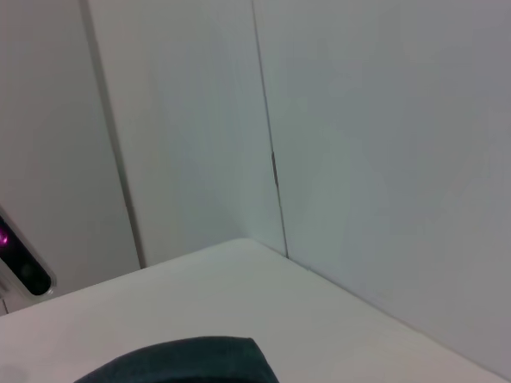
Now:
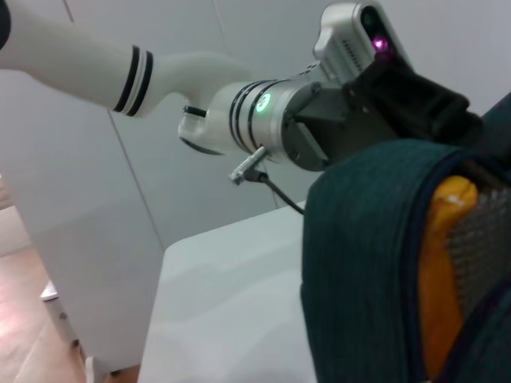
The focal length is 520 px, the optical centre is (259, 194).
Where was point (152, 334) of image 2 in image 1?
out of view
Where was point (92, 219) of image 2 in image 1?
out of view
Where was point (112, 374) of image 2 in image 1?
out of view
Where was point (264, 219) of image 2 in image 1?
out of view
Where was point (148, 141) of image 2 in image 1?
out of view
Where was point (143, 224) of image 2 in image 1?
out of view
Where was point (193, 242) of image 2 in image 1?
out of view
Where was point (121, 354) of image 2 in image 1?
out of view
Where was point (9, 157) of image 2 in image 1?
out of view
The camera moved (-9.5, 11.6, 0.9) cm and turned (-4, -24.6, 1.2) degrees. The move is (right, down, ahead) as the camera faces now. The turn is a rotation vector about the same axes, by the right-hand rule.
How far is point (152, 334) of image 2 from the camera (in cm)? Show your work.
Same point in image 1: out of view, so can't triangulate
Depth: about 49.1 cm
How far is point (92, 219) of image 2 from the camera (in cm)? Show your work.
Same point in image 1: out of view, so can't triangulate
Depth: about 159.6 cm
